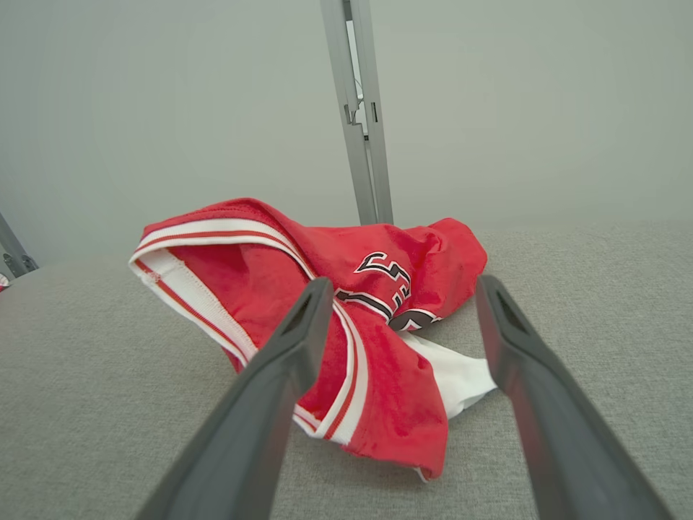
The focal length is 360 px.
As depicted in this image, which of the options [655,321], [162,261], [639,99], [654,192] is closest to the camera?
[162,261]

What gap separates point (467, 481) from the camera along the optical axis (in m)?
0.187

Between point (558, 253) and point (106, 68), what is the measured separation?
0.903 meters

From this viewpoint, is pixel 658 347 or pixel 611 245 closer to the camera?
pixel 658 347

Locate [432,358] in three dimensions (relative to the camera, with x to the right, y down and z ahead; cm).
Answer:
(5.9, 6.7, 23.7)

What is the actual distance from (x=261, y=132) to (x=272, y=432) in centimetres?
75.7

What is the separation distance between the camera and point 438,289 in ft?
0.879

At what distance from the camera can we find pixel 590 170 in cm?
62.8

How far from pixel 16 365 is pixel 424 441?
38.7cm

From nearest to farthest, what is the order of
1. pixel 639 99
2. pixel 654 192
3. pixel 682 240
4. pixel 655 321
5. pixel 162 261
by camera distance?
1. pixel 162 261
2. pixel 655 321
3. pixel 682 240
4. pixel 639 99
5. pixel 654 192

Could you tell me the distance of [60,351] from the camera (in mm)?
363

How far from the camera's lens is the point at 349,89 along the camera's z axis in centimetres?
66.9

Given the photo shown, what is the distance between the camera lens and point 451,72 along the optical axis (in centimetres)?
61.2

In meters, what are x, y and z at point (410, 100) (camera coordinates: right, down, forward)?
(0.120, -0.295, 0.652)

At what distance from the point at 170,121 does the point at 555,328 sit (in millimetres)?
821

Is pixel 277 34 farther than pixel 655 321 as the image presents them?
Yes

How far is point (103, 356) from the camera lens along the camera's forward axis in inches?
13.48

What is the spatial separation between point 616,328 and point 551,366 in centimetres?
24.8

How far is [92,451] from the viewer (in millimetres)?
255

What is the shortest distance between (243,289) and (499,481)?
0.186 m

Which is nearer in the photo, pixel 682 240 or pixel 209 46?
pixel 682 240

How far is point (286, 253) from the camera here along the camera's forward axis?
22.8 cm

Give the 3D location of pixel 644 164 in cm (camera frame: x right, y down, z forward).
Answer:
(55.9, -18.0, 59.8)
